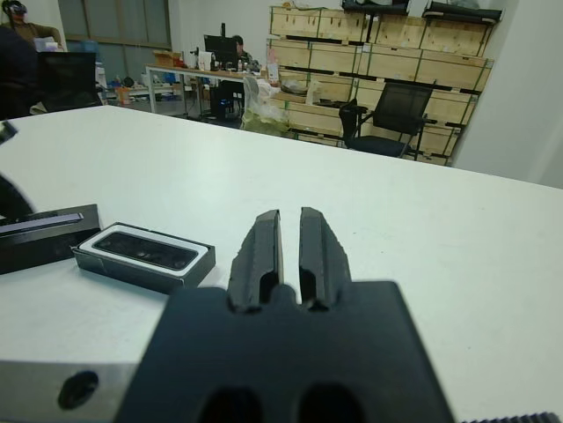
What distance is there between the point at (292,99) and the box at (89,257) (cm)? ~288.9cm
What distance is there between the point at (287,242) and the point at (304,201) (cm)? ~11.7cm
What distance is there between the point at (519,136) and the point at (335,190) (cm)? ~233.7cm
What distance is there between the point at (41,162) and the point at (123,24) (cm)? ~477.9cm
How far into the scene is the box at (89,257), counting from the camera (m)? ~0.211m
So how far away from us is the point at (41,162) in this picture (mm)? ~410mm
